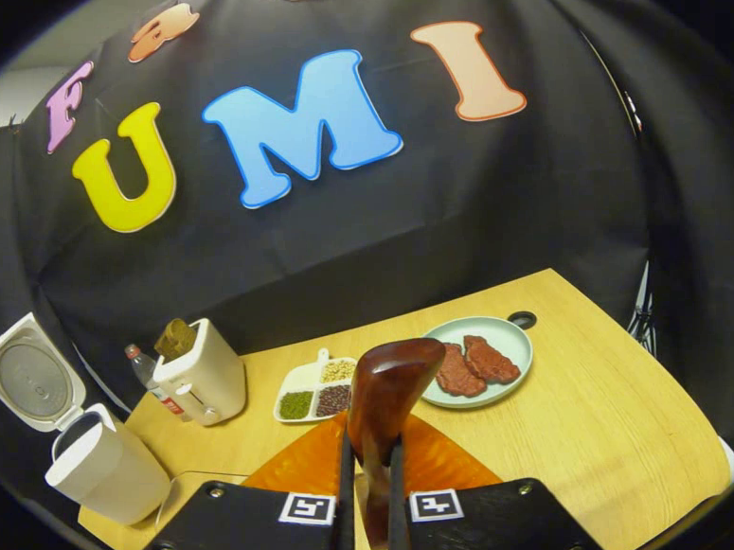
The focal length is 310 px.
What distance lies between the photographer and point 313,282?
2.247ft

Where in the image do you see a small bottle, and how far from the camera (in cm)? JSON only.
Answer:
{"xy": [143, 372], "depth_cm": 48.0}

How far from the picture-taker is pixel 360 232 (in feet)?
2.103

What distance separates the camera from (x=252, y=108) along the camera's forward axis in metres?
0.533

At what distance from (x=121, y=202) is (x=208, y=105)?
351mm

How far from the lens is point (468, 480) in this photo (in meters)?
0.081

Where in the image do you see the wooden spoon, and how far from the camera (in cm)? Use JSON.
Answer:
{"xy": [382, 400], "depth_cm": 9.1}

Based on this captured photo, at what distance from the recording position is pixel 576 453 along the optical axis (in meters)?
0.233

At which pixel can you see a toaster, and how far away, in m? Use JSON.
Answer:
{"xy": [205, 381], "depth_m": 0.481}

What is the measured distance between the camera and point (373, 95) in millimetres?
526

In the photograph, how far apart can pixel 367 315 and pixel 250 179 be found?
445mm

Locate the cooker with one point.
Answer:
(107, 472)

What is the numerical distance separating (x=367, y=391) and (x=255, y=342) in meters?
0.738

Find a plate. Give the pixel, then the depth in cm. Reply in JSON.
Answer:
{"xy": [508, 341], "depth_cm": 45.4}

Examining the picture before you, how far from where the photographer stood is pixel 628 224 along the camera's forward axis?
53.6 cm

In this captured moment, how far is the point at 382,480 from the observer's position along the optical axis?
4.24 inches

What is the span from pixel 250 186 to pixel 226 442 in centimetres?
59.6

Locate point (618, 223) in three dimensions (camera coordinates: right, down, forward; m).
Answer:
(0.610, -0.147, 0.545)

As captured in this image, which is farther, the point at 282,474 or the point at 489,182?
the point at 489,182

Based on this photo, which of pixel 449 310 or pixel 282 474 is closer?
pixel 282 474

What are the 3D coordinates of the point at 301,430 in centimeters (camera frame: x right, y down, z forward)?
(-11.1, 29.5, 44.6)

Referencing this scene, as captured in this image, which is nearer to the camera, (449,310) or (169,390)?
(169,390)
